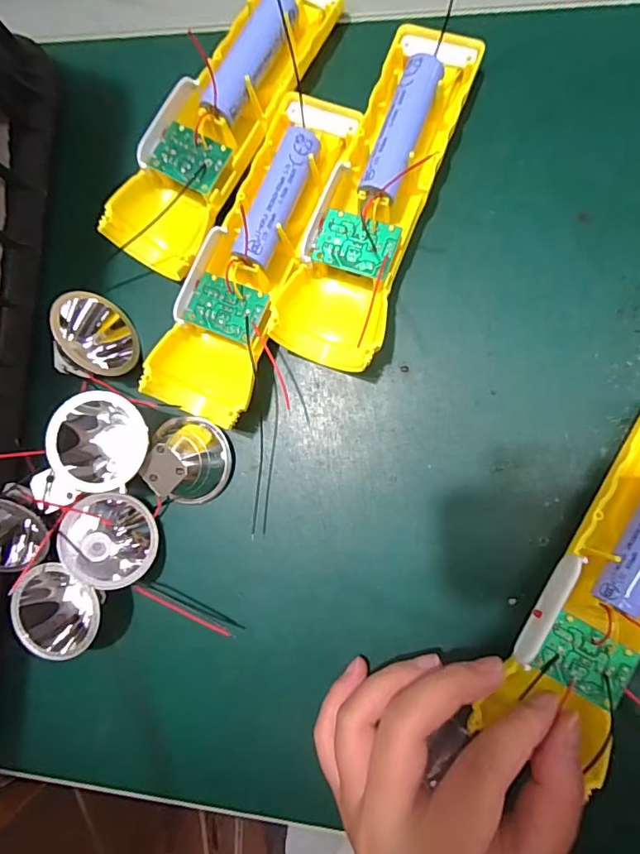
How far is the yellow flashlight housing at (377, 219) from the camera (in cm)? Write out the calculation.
Edge pixels: (433, 30), (314, 363)
True span ≈ 16.7 cm
Span in pixels = sqrt((433 - 314)^2 + (363 - 30)^2) = 354 px
Focal length ≈ 490 px
Distance = focal length * true span / span in pixels = 490 * 16.7 / 354 = 23.1 cm
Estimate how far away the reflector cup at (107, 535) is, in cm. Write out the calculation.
Edge pixels: (56, 541), (159, 541)
True span ≈ 5.1 cm
Span in pixels = 159 - 56 = 103 px
Distance = focal length * true span / span in pixels = 490 * 5.1 / 103 = 24.3 cm
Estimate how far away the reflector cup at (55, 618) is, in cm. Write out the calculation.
Edge pixels: (53, 562), (53, 662)
True span ≈ 4.9 cm
Span in pixels = 662 - 562 = 100 px
Distance = focal length * true span / span in pixels = 490 * 4.9 / 100 = 24.0 cm
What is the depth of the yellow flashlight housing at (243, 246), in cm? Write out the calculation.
Edge pixels: (317, 99), (182, 411)
True span ≈ 16.5 cm
Span in pixels = sqrt((317 - 182)^2 + (411 - 99)^2) = 340 px
Distance = focal length * true span / span in pixels = 490 * 16.5 / 340 = 23.8 cm
